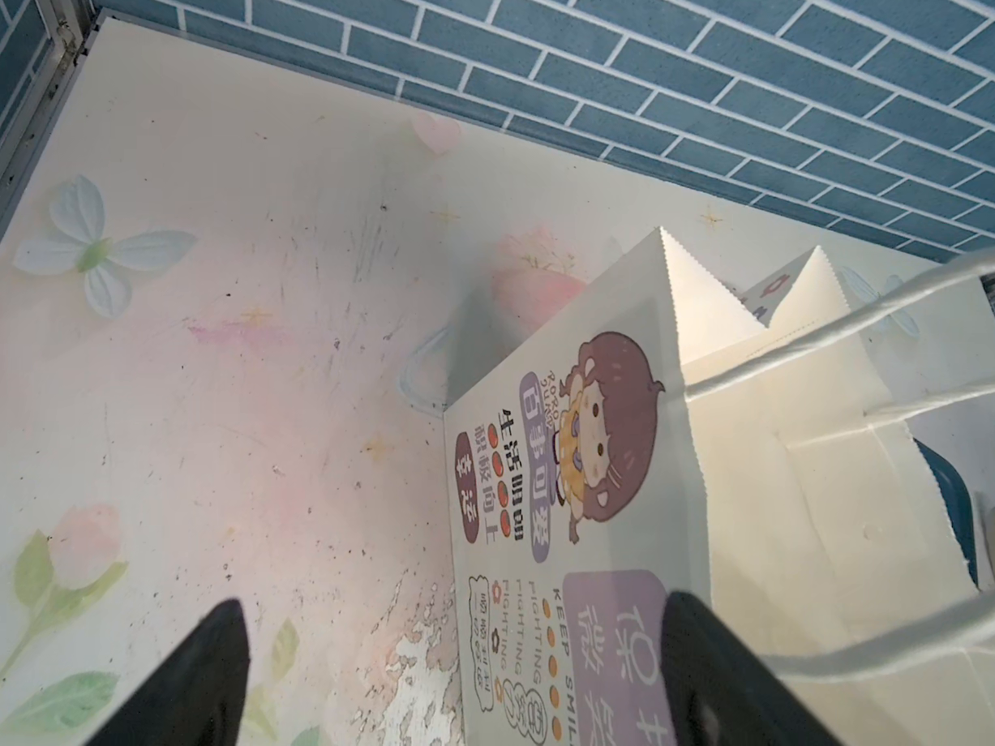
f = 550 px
<question>Is the bag @ (573,534) leftward or rightward of the gripper?</question>
<answer>right</answer>
<question>How far is the bag @ (573,534) beyond where the jaws currently end, along the gripper axis? Give it in inches.</question>
<answer>4.4</answer>
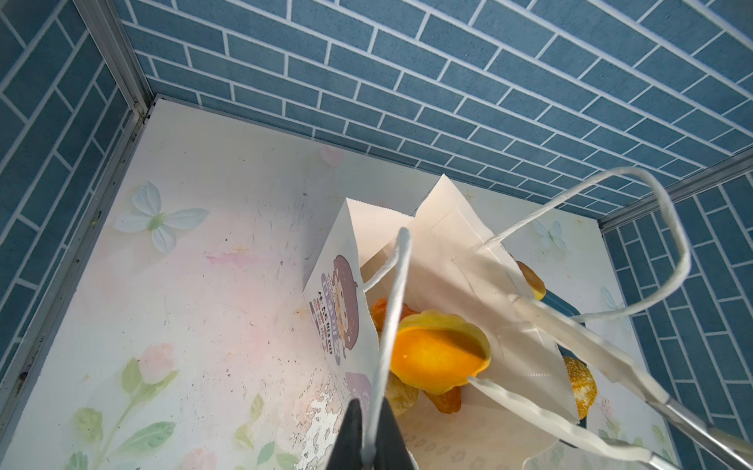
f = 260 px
<question>Is the white paper bag @ (461,278) leftward or rightward of the gripper?</question>
<answer>right</answer>
<question>How far is the white paper bag @ (461,278) beyond where the jaws currently end, along the gripper axis? Give it in inches.</question>
<answer>5.4</answer>
